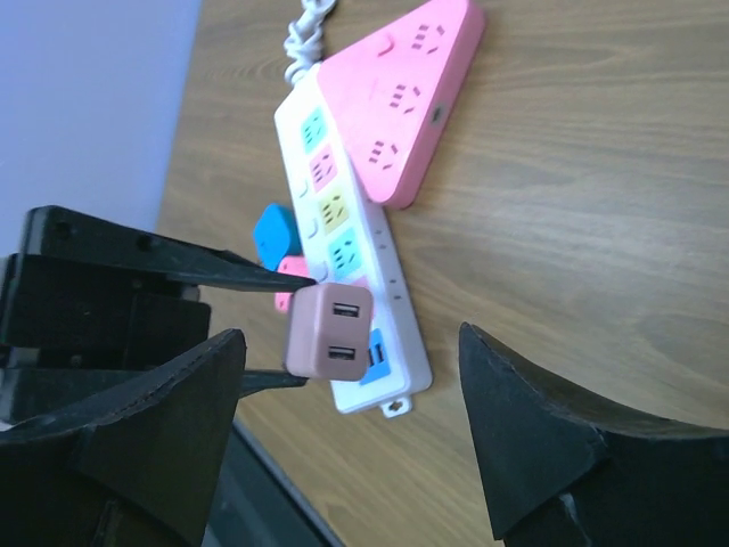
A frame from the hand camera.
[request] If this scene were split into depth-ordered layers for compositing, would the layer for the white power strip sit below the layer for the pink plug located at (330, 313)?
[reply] yes
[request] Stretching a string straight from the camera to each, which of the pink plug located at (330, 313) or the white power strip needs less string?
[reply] the pink plug
